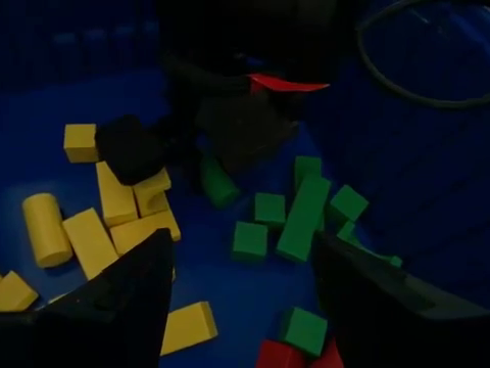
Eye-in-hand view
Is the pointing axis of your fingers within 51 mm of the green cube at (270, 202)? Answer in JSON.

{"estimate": false}

